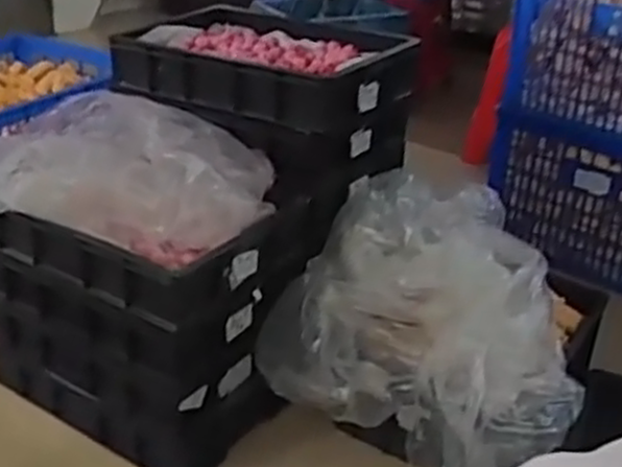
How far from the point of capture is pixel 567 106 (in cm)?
231.0

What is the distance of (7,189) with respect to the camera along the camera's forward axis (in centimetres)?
146.6

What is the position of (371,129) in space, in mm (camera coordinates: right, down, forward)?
(132, -230, 1797)

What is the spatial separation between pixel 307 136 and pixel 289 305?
1.135 feet

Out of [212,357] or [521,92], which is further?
[521,92]

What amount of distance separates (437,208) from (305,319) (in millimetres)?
401

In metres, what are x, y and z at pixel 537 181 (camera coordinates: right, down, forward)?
(0.662, -0.152, 2.399)

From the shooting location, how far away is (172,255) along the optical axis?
4.746 ft

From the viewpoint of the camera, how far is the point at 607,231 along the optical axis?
2.306 m

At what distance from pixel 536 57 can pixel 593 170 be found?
14.00 inches

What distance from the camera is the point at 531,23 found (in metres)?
2.302

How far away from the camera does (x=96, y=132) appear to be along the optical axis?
68.20 inches

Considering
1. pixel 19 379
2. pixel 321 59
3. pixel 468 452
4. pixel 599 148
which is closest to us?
pixel 468 452

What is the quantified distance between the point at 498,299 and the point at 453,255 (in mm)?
129

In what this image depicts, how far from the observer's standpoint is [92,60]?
104.06 inches

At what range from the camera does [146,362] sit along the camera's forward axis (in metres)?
1.447

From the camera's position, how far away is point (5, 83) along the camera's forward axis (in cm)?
248.8

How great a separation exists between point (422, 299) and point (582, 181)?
0.983 m

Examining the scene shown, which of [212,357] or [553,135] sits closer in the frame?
[212,357]

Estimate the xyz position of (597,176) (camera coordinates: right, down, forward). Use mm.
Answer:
(792, -159, 2280)

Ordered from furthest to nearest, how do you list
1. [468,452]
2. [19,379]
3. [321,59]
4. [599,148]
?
[599,148]
[321,59]
[19,379]
[468,452]

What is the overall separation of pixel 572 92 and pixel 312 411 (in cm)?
122.5
